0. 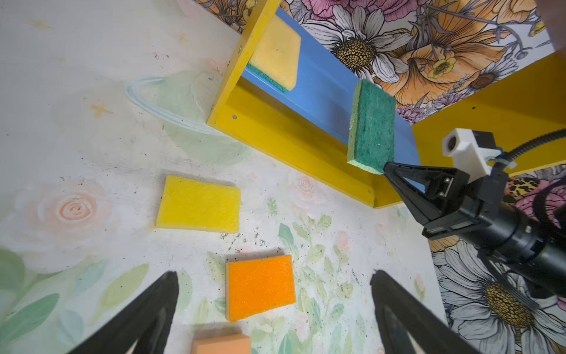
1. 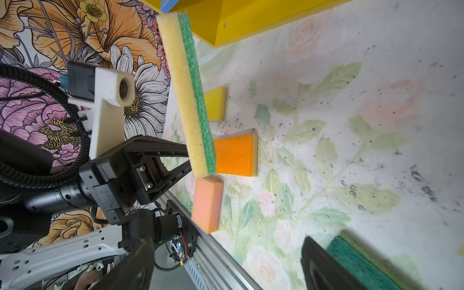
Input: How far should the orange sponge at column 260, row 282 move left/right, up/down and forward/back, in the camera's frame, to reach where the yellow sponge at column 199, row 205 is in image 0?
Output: left by 8.9 centimetres, up by 11.2 centimetres, back by 1.2 centimetres
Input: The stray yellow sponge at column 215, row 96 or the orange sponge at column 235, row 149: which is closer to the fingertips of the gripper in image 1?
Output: the orange sponge
